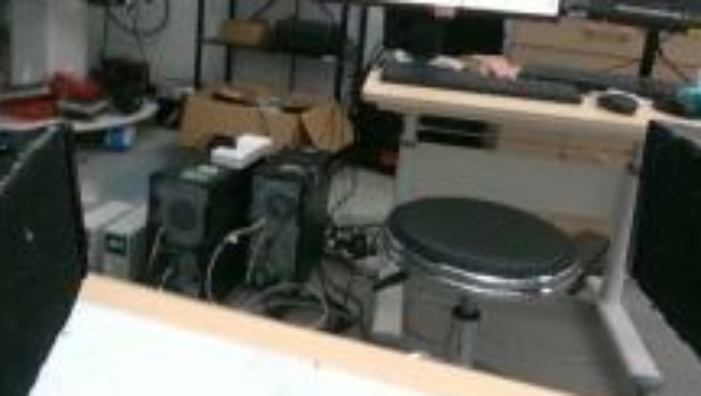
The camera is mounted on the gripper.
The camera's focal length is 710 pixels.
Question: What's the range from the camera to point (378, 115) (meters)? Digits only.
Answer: 3.057

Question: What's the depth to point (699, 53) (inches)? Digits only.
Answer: 92.4

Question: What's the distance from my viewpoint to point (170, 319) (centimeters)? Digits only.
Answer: 55.0

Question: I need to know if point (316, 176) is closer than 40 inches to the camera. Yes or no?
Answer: No

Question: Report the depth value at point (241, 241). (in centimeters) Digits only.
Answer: 186.9

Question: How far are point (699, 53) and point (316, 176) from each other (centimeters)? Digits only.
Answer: 134.8

